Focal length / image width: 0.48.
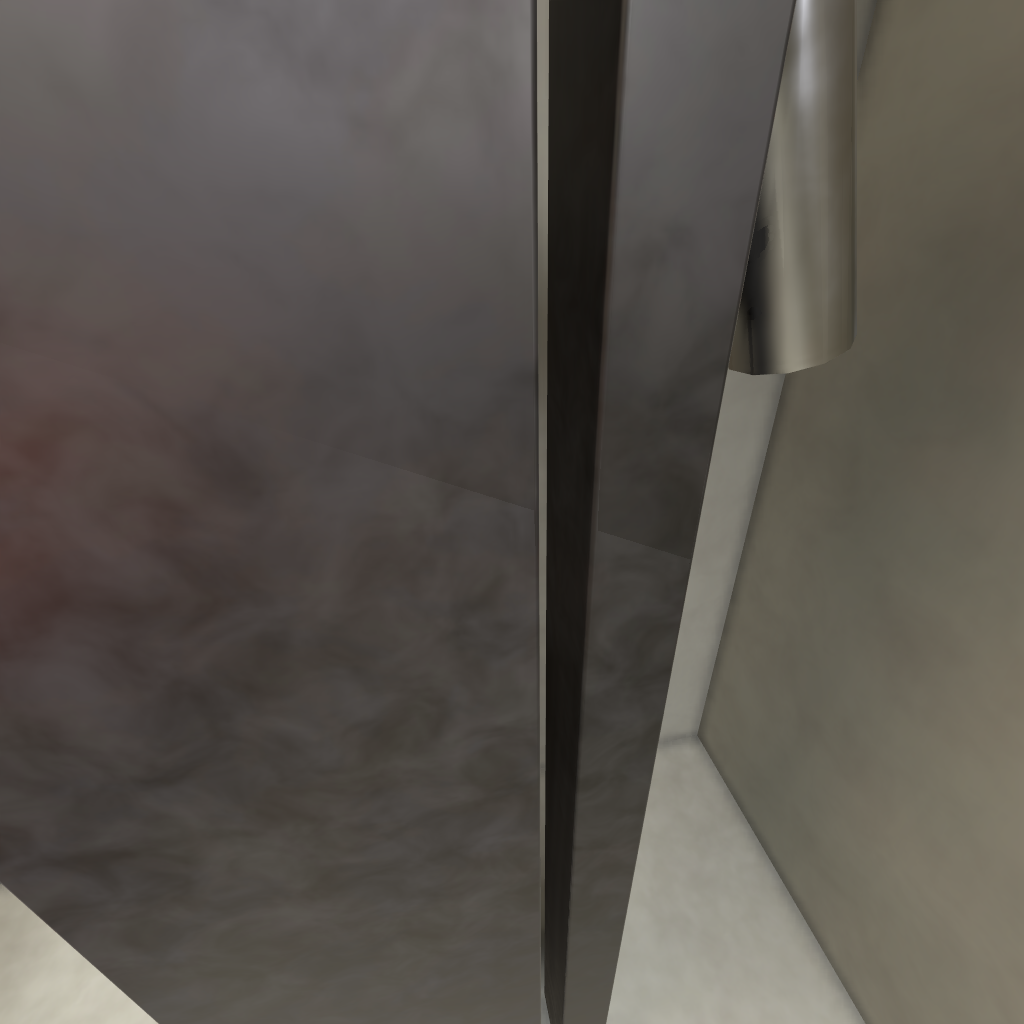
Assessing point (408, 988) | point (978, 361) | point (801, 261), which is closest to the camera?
point (801, 261)

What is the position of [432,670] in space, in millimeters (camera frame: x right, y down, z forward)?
(-54, 107, 345)

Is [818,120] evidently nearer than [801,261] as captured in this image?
Yes

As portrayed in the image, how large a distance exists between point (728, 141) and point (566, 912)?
2.596 ft

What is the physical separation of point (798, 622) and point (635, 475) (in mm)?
926

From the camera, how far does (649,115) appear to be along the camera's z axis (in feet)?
0.749

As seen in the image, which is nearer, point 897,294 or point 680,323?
point 680,323

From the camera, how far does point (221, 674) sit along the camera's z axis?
0.311 meters

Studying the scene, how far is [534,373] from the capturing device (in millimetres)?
257

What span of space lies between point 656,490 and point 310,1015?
707mm

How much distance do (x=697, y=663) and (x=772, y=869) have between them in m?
0.500

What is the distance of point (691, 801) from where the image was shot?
4.580ft

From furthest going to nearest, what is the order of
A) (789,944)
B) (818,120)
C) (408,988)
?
(789,944), (408,988), (818,120)

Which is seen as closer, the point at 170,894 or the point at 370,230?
the point at 370,230

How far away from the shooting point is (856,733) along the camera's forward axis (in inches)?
36.91

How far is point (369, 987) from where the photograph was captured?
57.0cm

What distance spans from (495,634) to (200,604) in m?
0.174

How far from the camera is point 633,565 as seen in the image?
0.361m

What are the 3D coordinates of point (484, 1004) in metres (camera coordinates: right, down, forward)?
(-0.036, 0.639, 0.663)

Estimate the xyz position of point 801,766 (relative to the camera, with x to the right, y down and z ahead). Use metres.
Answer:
(0.624, 0.549, 1.102)

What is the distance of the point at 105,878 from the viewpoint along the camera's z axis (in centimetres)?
38.5

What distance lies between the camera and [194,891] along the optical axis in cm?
41.6

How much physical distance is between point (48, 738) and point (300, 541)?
20.8 cm
